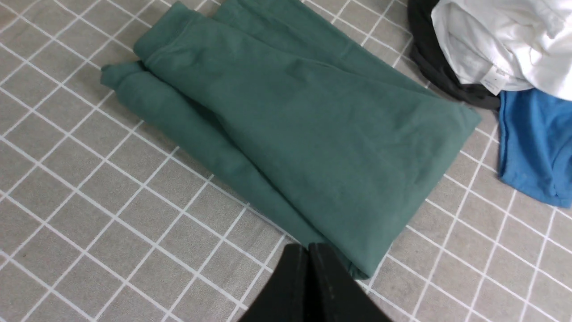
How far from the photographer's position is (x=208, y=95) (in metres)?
0.401

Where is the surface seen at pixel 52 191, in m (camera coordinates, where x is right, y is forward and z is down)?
(-0.233, 0.392, 0.022)

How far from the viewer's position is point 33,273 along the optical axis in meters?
0.361

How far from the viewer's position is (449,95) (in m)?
0.491

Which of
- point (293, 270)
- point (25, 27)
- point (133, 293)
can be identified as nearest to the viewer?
point (293, 270)

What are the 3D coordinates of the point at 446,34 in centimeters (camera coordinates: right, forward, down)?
(18.0, 48.3, -15.9)

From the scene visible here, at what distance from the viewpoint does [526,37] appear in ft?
1.446

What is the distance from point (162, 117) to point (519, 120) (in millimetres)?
405

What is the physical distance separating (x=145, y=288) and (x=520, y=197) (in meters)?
0.407

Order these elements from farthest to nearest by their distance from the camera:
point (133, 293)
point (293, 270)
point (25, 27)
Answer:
point (25, 27), point (133, 293), point (293, 270)

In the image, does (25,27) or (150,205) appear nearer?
(150,205)

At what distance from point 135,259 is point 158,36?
22.7 centimetres

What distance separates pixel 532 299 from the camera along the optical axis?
0.415 meters

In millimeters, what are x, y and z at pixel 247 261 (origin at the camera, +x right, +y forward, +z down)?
(-45, 390, 90)

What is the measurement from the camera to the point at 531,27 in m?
0.438

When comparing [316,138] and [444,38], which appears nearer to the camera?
[316,138]

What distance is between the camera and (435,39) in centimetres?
50.1

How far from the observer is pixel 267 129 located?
39.6 cm

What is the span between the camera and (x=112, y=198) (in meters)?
0.397

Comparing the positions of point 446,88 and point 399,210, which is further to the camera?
point 446,88

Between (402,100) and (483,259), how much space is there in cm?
18.7

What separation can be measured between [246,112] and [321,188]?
10.5 cm

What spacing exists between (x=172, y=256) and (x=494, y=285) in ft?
1.058
